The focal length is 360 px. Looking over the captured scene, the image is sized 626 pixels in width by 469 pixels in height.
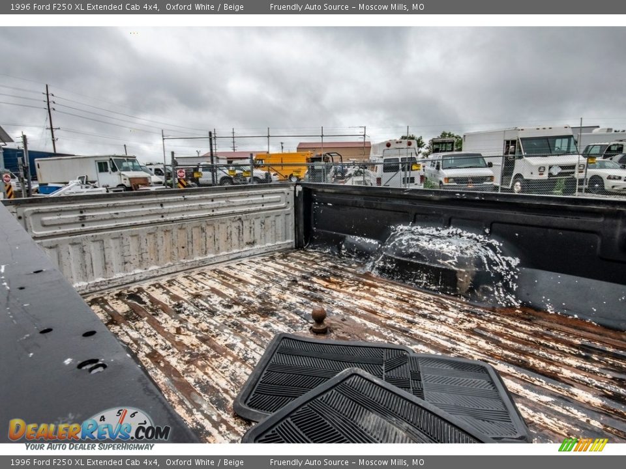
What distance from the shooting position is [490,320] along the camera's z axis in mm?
2869

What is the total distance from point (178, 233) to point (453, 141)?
2401 centimetres

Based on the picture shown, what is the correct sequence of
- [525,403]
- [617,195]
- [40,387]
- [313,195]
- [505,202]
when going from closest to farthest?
[40,387] < [525,403] < [505,202] < [313,195] < [617,195]

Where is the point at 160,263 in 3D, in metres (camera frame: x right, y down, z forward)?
(-1.71, 0.33, 4.00)

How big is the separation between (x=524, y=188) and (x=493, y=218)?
36.7ft

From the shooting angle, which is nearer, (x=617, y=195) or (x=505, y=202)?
(x=505, y=202)

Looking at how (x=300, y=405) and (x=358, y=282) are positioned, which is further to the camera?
(x=358, y=282)

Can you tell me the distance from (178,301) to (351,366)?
1835 mm

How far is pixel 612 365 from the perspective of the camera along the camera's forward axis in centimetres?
224

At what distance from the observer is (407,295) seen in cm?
339

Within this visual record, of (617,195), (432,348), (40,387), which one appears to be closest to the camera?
(40,387)

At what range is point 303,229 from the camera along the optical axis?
524cm

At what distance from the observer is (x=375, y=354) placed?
2.36 meters

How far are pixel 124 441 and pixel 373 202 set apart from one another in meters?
3.98

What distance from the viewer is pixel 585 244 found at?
286 centimetres

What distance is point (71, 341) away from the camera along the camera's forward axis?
78cm

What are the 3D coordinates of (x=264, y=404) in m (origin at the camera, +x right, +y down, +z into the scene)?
(-0.26, 0.90, 1.87)

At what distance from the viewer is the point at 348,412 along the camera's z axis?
1594 mm

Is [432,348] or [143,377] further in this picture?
[432,348]

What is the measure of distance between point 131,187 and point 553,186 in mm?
21835

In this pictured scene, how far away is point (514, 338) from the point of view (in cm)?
259

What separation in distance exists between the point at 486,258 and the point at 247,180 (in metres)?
16.8

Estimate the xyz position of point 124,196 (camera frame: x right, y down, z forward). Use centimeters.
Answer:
(-197, -40, 372)
